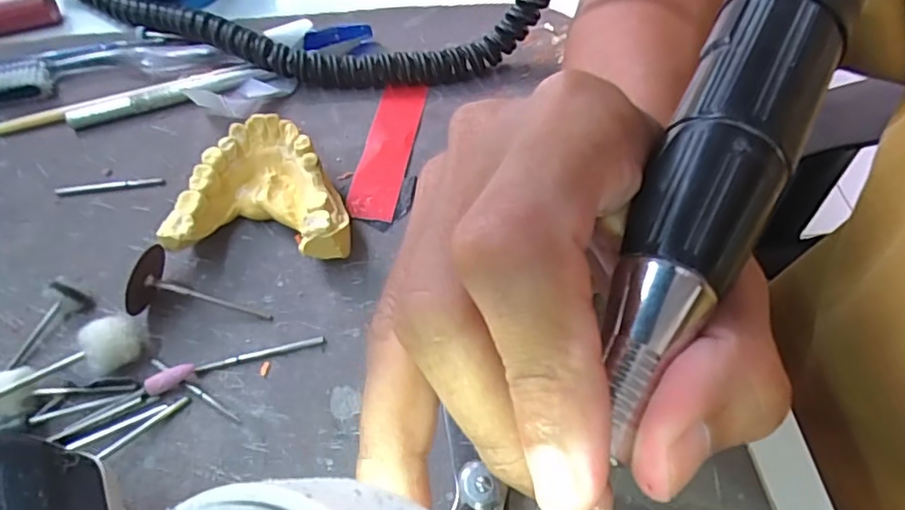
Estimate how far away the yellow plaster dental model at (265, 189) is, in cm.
22.6
